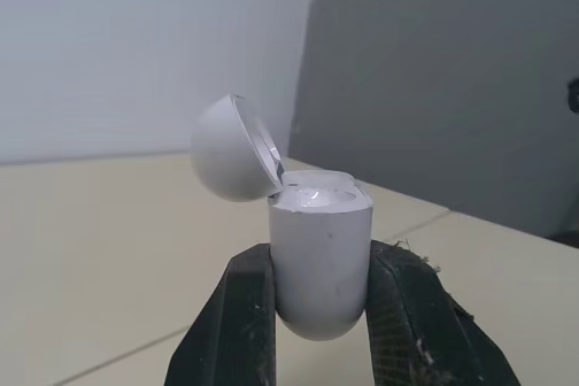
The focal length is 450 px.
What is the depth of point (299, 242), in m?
0.082
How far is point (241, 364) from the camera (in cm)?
6.1
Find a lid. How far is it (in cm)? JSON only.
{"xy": [234, 156], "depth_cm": 8.8}
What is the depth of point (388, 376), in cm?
7.4
